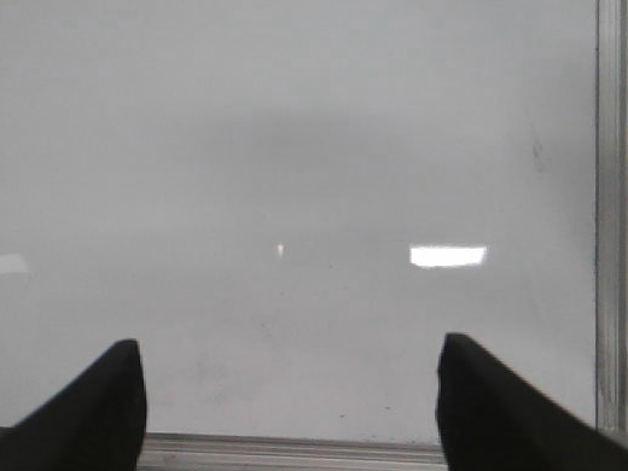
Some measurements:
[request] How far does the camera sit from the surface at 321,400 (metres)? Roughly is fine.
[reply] The surface at 321,400 sits about 0.29 metres away.
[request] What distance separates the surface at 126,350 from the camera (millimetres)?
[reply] The surface at 126,350 sits about 105 millimetres away.
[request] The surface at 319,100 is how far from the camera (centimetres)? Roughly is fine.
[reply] Close to 28 centimetres.
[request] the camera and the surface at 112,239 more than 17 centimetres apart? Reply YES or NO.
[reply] YES
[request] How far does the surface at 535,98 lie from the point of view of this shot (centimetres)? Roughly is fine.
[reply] Looks like 28 centimetres.
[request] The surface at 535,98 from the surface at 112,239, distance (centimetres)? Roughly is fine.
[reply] Around 21 centimetres, point to point.
